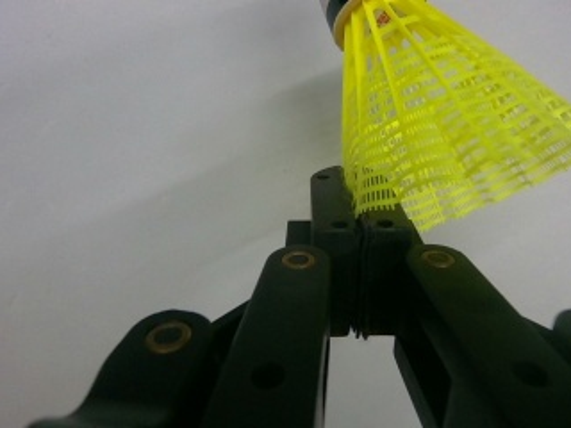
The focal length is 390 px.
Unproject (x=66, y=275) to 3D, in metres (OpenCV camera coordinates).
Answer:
(-0.074, 0.021, 0.137)

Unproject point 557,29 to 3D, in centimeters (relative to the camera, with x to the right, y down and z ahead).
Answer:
(12.3, -8.4, 16.4)

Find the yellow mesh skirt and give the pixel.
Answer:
[448, 134]

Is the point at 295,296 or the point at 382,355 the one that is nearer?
the point at 295,296

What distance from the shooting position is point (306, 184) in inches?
5.81

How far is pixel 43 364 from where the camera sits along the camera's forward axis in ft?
0.44

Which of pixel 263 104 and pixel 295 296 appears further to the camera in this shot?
pixel 263 104

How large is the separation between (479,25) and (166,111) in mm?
135

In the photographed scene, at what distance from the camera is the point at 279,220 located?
0.477ft

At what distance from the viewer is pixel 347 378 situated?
142 millimetres

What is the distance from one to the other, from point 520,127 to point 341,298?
0.05m

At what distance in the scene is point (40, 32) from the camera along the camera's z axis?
0.471 feet

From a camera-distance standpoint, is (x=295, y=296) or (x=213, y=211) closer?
(x=295, y=296)

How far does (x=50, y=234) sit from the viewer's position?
0.14 m

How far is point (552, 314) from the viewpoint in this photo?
0.499 ft

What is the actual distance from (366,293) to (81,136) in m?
0.12

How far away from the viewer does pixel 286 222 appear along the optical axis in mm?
145

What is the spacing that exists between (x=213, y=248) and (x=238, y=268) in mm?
11
